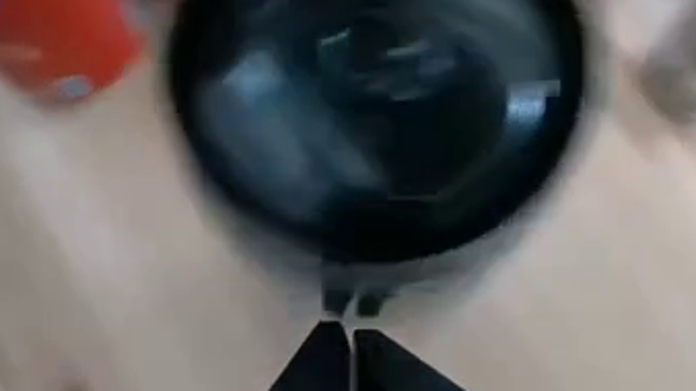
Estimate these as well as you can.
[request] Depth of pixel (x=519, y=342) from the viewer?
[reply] The camera is 22.7 cm from pixel (x=519, y=342).
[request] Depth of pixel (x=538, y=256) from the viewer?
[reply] The camera is 23.6 cm from pixel (x=538, y=256).
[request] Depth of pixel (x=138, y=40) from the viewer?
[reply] The camera is 25.3 cm from pixel (x=138, y=40).
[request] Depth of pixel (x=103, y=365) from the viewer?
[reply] The camera is 36.7 cm from pixel (x=103, y=365).
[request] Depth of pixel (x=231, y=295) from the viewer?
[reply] The camera is 23.3 cm from pixel (x=231, y=295).
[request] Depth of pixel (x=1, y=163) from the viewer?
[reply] The camera is 40.8 cm from pixel (x=1, y=163).
